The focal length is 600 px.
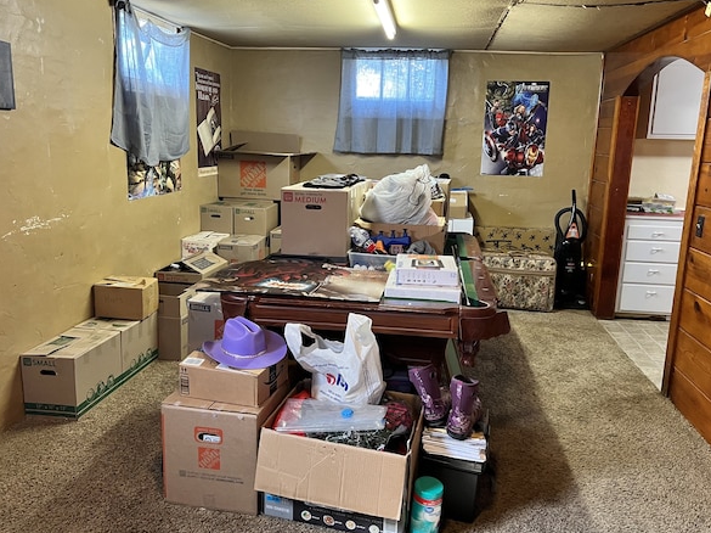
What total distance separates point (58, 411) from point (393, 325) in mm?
1851

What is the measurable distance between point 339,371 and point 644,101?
4.20 meters

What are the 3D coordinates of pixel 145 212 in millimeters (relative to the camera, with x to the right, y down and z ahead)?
(-1426, -367, 4068)

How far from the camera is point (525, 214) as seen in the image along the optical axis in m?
5.61

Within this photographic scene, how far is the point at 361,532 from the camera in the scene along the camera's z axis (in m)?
2.22

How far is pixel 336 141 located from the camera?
5612 millimetres

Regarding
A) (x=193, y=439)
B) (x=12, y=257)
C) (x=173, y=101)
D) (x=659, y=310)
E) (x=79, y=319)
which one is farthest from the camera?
(x=659, y=310)

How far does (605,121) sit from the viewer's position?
16.6 ft

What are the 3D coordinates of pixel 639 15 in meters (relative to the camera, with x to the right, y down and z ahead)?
(1.78, -1.57, 3.69)

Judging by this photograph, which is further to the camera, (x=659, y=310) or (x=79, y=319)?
(x=659, y=310)

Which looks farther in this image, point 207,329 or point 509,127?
point 509,127

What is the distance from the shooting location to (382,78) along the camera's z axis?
538 cm

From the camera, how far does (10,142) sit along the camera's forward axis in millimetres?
2794

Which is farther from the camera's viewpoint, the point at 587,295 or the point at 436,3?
the point at 587,295

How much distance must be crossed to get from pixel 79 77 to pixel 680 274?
355cm

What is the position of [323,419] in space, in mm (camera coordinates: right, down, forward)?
(-121, 587, 2299)

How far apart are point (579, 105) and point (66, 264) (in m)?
4.39

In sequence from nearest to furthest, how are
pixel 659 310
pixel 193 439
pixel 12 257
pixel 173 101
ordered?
pixel 193 439, pixel 12 257, pixel 173 101, pixel 659 310

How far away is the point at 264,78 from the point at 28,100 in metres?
2.97

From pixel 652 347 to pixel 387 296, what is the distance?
2.88 m

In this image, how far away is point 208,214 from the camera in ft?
16.4

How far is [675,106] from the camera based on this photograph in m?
4.99

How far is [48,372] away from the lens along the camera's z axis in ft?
9.85
